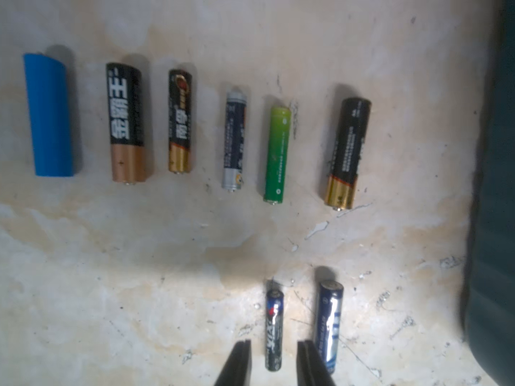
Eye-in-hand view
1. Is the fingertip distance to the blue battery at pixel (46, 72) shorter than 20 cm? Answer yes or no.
yes
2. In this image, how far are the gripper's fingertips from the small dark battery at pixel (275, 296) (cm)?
From the end effector fingertips to the small dark battery at pixel (275, 296) it is 4 cm.
